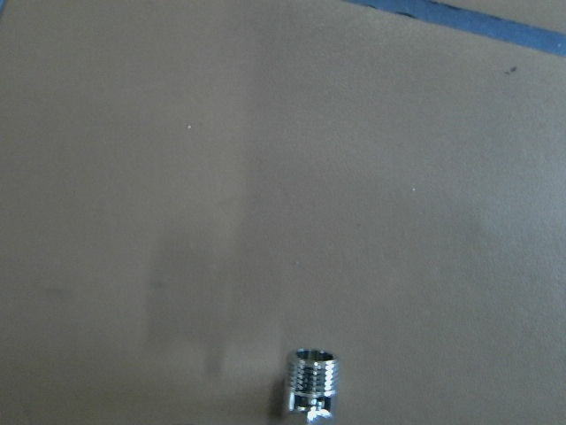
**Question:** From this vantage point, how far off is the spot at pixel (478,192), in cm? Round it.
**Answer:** 19

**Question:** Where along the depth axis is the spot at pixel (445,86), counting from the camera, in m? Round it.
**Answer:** 0.19

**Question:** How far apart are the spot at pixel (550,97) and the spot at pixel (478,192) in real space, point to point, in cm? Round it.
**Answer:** 5

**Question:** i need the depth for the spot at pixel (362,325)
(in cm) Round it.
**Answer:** 19

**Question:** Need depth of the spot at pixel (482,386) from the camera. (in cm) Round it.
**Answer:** 18

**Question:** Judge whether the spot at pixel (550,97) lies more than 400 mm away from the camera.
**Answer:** No

